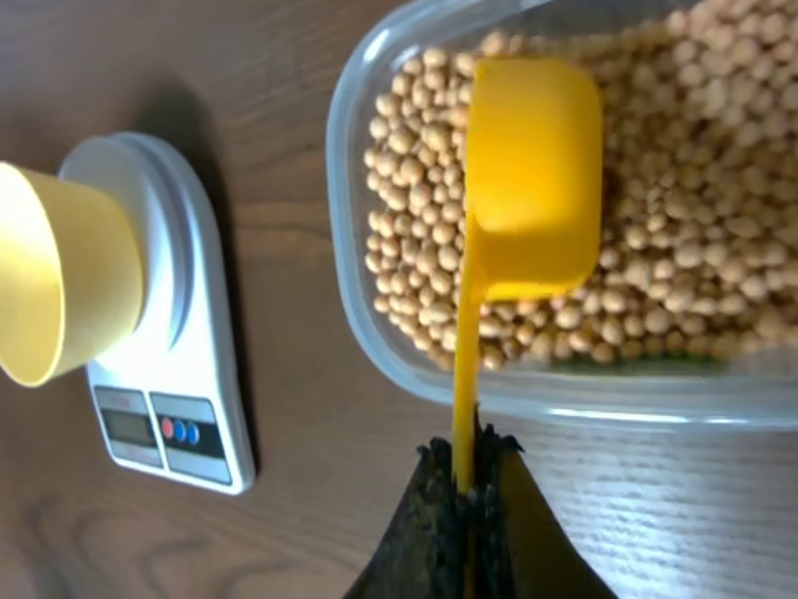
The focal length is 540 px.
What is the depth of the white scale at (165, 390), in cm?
33.2
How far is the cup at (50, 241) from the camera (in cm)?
27.0
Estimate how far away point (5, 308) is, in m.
0.319
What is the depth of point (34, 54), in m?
0.421
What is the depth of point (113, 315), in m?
0.283
